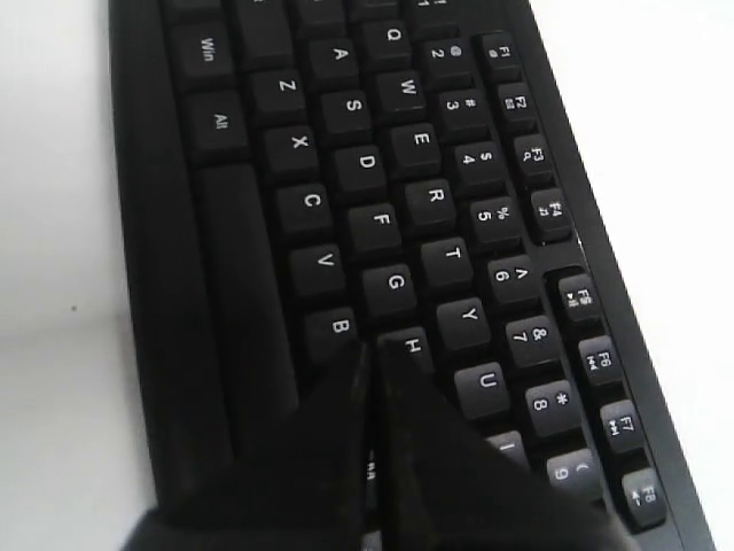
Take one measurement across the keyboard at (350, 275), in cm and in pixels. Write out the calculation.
Real span: about 14.8 cm
Edge pixels: (129, 275), (619, 275)
Apparent span = 619 - 129 = 490 px
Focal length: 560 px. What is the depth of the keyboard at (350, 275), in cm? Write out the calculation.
Distance = focal length * real span / apparent span = 560 * 14.8 / 490 = 16.9 cm
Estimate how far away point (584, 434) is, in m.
0.163
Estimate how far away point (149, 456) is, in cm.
15.7
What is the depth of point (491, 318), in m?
0.169
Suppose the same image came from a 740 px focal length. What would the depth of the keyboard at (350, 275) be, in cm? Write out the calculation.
Distance = focal length * real span / apparent span = 740 * 14.8 / 490 = 22.4 cm
